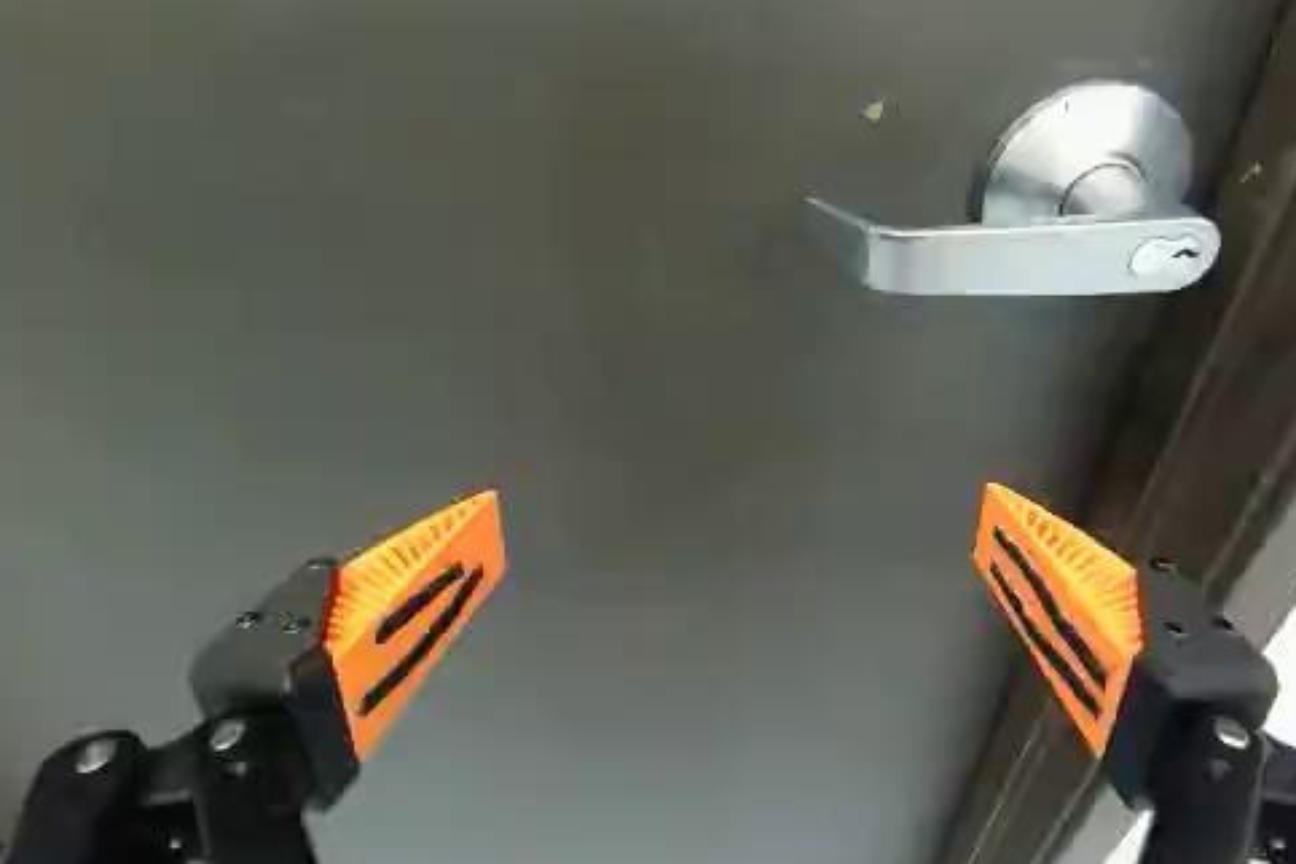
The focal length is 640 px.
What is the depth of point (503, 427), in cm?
33.0
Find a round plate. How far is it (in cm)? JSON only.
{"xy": [1090, 132], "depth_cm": 25.1}
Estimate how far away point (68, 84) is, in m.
0.24
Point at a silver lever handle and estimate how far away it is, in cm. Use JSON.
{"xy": [1029, 253], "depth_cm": 21.6}
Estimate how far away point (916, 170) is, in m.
0.27
